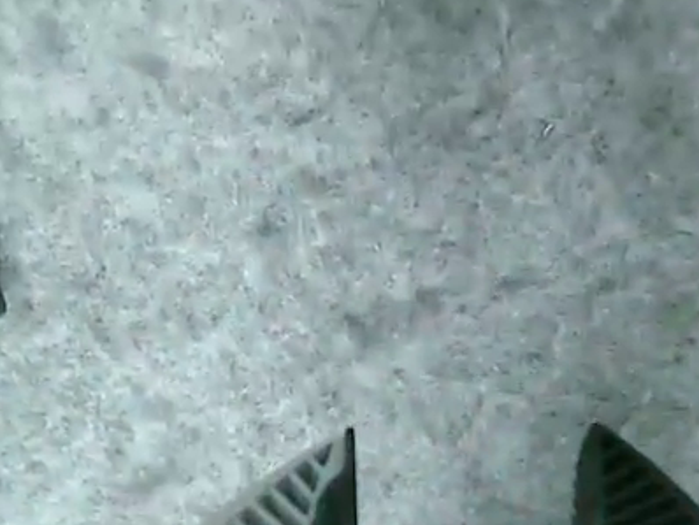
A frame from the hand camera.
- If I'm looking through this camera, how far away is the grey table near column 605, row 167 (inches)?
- 6.6 inches
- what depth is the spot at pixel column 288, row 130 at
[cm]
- 16.6 centimeters
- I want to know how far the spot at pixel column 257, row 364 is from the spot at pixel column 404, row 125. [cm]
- 7.0 centimeters
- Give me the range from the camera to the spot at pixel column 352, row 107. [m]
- 0.163 meters
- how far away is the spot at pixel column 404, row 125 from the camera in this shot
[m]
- 0.164 meters
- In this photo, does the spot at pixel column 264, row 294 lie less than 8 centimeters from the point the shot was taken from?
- no
